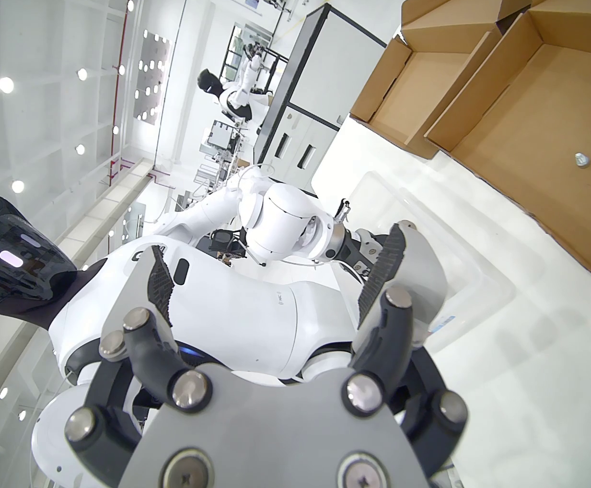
How distant is point (394,212) from point (223,374) in mm? 512
For point (38,98) and point (460,108), which is farther from the camera? point (38,98)
how much behind point (223,374) is point (394,212)
[mm] 447
Please report the distance between the lens and point (341,340). [mm] 536
Estimate how far point (200,111) lies from point (38,98) in the physical scene. [mm] 2960
how far away is point (341,340) from point (468,165)
[mm] 427
Camera-wise, point (468,165) or point (200,111), which is closer? point (468,165)
